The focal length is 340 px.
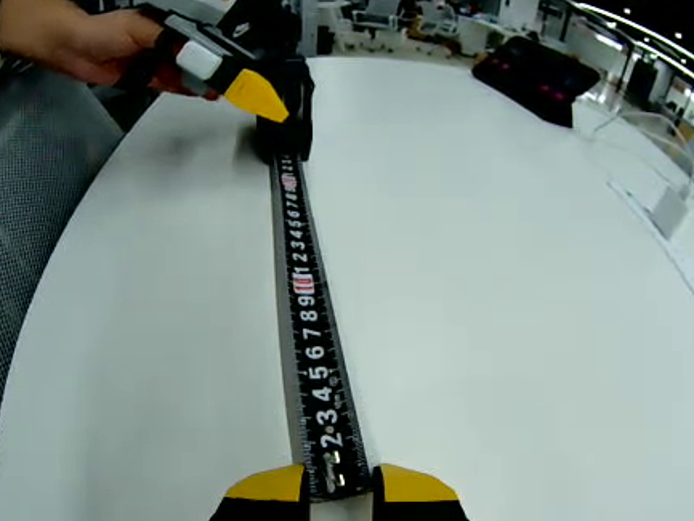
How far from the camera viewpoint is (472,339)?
0.519ft

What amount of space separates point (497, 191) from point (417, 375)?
0.18 meters

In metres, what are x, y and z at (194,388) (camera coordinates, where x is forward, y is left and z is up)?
(0.132, 0.068, -0.056)

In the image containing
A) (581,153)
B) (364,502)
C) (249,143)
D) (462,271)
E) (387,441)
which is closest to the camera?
(364,502)

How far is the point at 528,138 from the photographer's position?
14.25 inches

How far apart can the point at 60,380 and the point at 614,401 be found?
0.991 feet

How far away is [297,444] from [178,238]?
0.500 feet

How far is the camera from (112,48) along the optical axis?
0.19 meters

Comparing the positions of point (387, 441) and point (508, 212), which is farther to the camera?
point (508, 212)

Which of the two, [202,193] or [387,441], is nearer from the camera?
[387,441]

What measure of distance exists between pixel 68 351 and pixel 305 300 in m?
0.14

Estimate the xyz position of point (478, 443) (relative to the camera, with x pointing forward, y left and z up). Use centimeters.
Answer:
(12.2, -5.7, -7.7)

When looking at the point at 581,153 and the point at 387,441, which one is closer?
the point at 387,441

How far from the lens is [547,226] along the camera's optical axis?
8.98 inches

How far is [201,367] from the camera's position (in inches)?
5.50

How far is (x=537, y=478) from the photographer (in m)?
0.11

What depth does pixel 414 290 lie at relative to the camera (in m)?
0.18

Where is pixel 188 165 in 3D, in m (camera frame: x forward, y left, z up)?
(0.273, 0.141, 0.088)

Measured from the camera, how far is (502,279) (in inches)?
7.31

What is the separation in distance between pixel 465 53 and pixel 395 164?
4.89m

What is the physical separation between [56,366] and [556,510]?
0.856ft

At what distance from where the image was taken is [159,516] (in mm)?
91

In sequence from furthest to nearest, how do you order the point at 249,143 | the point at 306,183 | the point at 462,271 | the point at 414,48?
the point at 414,48 → the point at 249,143 → the point at 306,183 → the point at 462,271
